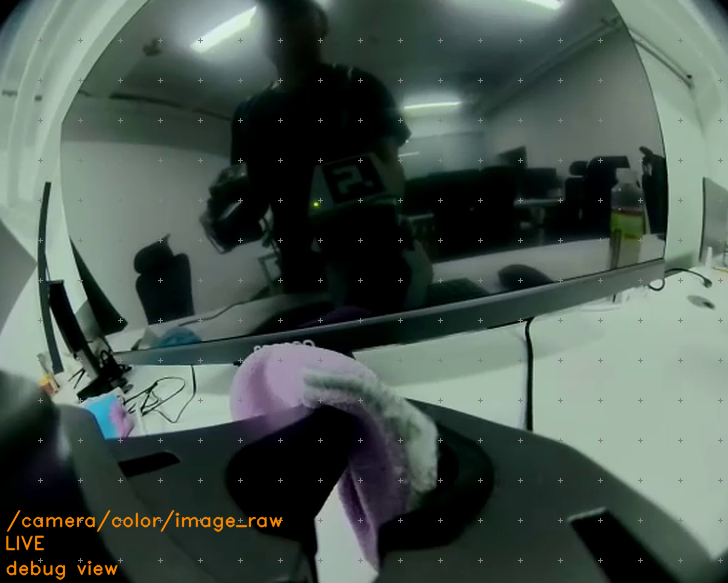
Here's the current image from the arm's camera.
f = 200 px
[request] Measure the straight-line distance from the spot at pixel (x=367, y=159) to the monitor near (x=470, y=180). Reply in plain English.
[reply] ~5.0 cm
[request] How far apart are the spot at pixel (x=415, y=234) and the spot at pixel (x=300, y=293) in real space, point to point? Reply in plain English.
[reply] Around 7.1 cm, point to point.
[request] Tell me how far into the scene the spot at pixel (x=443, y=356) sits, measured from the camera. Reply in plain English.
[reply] The depth is 24.3 cm.
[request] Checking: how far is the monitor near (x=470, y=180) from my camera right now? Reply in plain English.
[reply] Close to 8.4 cm.
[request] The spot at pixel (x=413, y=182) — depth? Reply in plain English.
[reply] Somewhere near 8.7 cm.
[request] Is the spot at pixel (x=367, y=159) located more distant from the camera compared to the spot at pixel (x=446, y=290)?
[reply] no
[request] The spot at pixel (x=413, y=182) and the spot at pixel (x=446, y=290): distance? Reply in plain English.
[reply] Approximately 5.8 cm.
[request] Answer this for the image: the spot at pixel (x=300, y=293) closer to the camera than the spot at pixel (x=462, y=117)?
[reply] no
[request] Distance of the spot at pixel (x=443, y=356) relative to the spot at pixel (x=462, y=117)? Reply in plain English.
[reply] Somewhere around 24.4 cm.
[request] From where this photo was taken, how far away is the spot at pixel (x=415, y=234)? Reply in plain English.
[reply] Depth: 9.7 cm.
